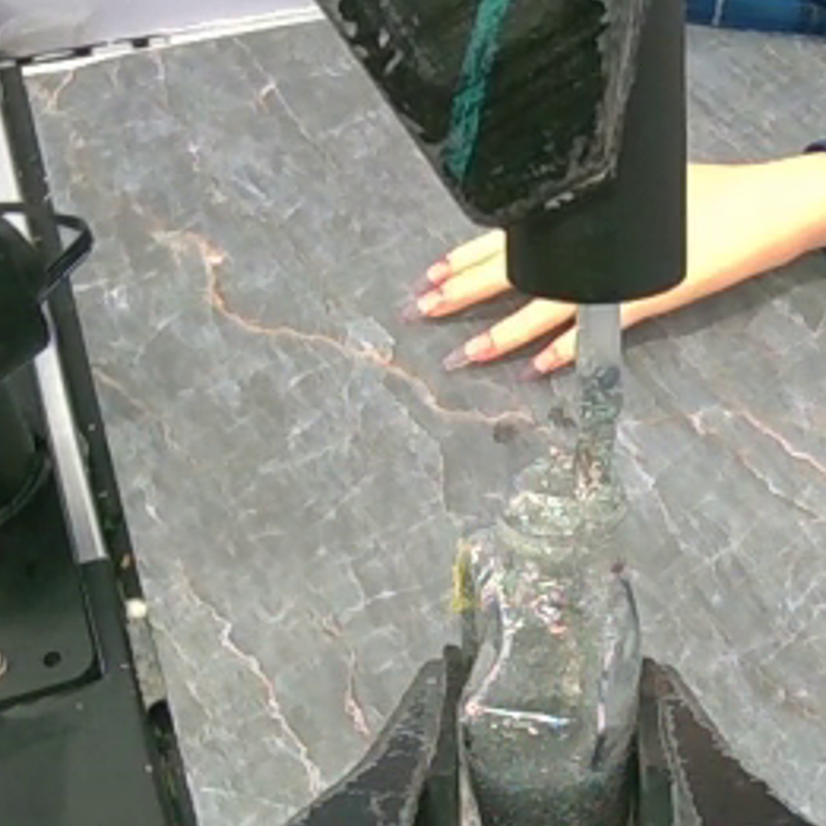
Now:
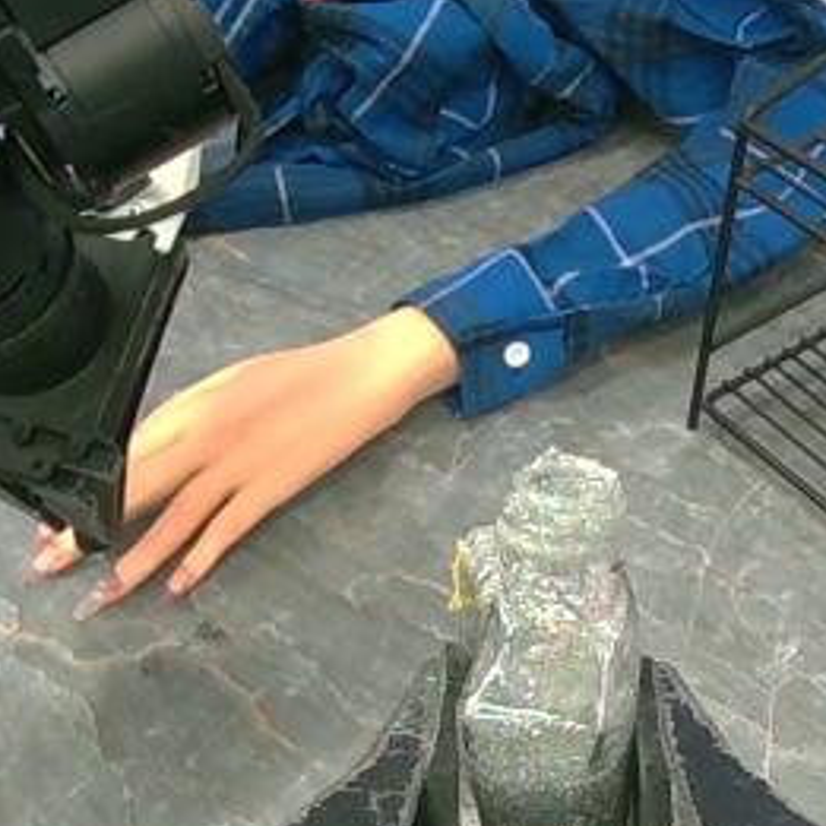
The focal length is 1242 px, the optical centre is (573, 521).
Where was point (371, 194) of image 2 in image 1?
[805, 17]
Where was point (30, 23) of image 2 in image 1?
moved
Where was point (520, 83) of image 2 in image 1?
out of view
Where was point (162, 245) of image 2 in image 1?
hidden
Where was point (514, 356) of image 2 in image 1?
out of view
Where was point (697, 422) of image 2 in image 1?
out of view
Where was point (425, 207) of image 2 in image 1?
out of view
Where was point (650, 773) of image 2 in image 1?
on the gripper
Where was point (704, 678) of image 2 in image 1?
out of view
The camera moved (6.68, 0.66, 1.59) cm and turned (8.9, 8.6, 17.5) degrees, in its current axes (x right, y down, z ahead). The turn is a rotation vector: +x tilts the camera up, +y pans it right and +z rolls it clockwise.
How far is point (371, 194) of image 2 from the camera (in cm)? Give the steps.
In image 1: (805, 17)
Lens distortion: small
Without the rotation = (805, 17) rotated by (-8.9, -8.6, -17.5) degrees = (488, 215)
Shift in x = 488 - 371 = 117 px
Pixels from centre = 488 - 573 = -85 px
Depth = (focal length * move right - pixels from centre * move ahead) / shift = (1242 * 6.68 - (-85) * 1.59) / 117 = (8296.56 - (-135.15)) / 117 = 8431.71 / 117 = 72.1 cm
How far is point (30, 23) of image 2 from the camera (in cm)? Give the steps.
In image 1: it moved, so can't triangulate
Estimated depth: about 30.4 cm
